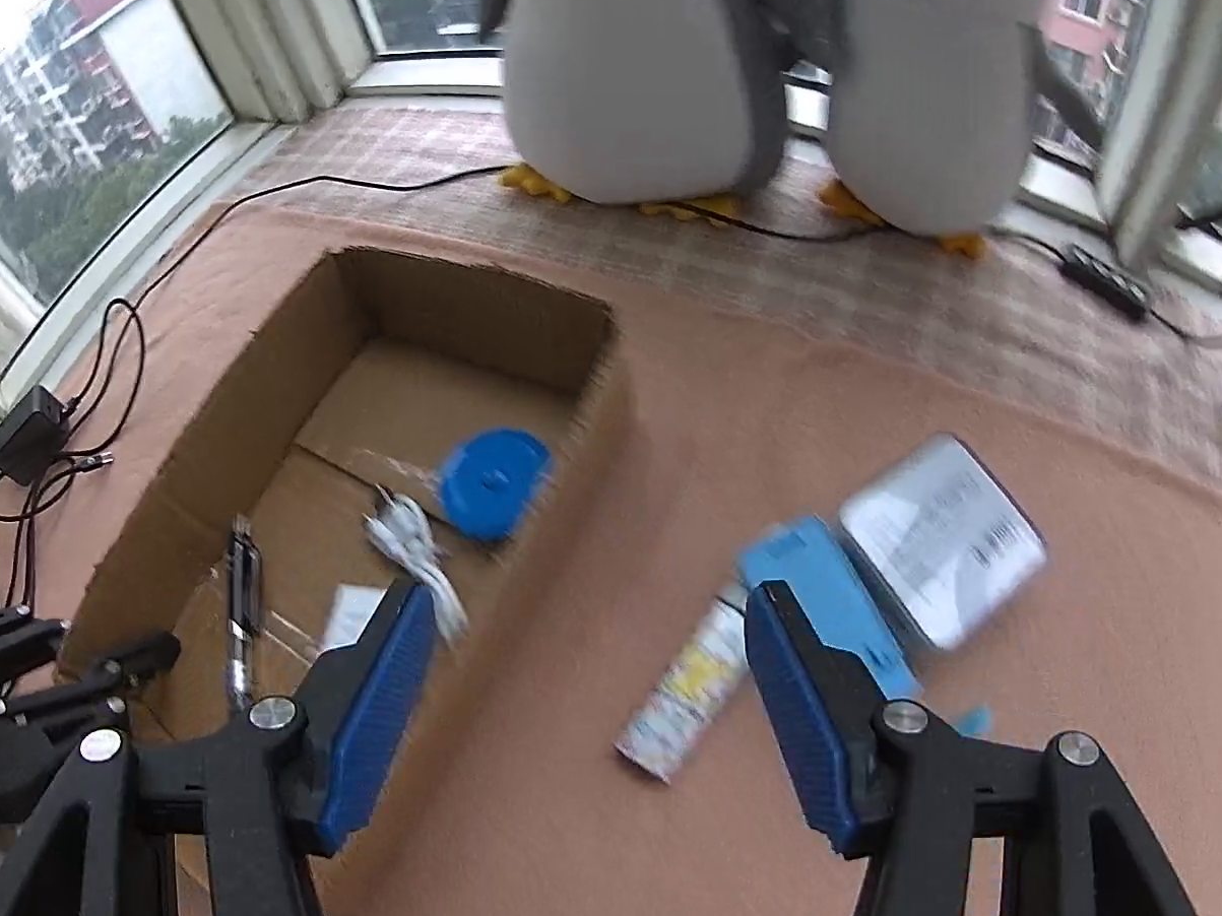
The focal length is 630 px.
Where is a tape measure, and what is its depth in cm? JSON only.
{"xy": [495, 484], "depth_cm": 25.4}
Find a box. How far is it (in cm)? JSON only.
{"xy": [471, 314], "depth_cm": 28.4}
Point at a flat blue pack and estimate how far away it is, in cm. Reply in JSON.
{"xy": [829, 598], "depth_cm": 20.9}
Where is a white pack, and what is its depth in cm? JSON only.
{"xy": [939, 537], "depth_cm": 20.8}
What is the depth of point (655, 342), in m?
0.31
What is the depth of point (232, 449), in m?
0.27
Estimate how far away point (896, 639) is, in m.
0.21
